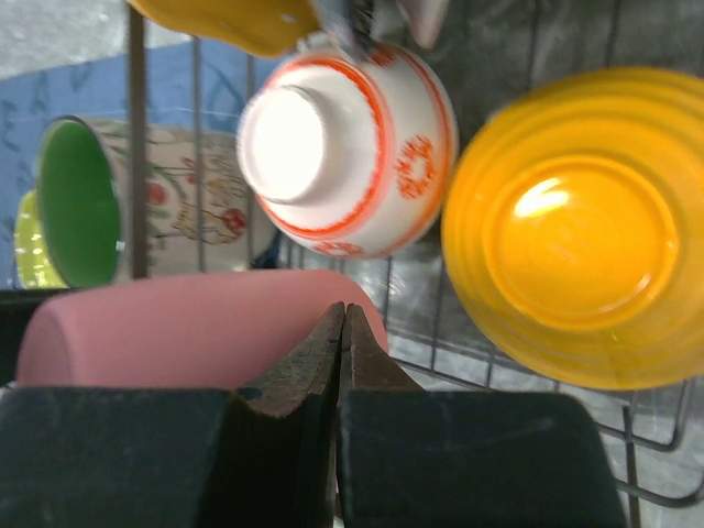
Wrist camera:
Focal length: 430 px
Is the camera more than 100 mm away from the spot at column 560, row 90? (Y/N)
Y

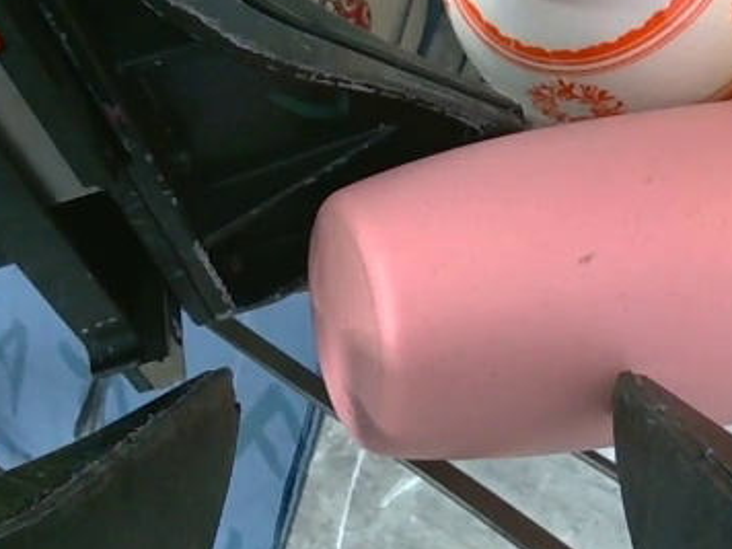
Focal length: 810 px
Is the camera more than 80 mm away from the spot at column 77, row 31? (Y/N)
Y

